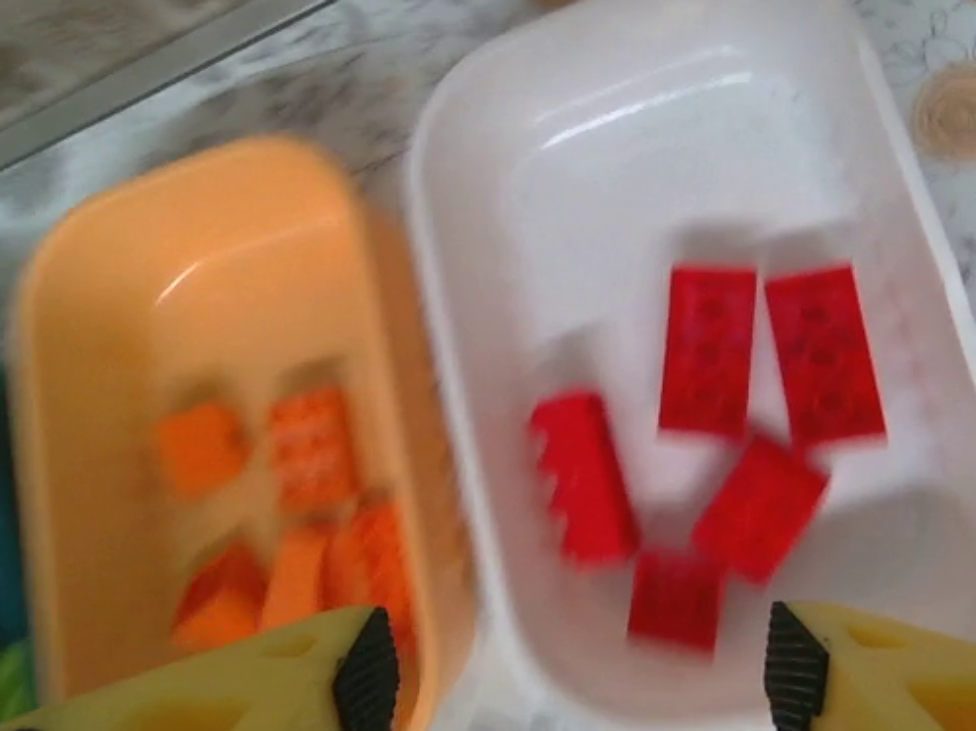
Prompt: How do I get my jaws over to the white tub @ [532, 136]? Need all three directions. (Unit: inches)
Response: left 0.6 in, then up 0.7 in, then forward 9.8 in

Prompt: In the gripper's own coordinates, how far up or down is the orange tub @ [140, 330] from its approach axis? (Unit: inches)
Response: down 2.8 in

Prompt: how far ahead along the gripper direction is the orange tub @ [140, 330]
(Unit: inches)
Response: 10.1 in

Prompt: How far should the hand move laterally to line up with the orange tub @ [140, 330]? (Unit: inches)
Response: left 7.9 in

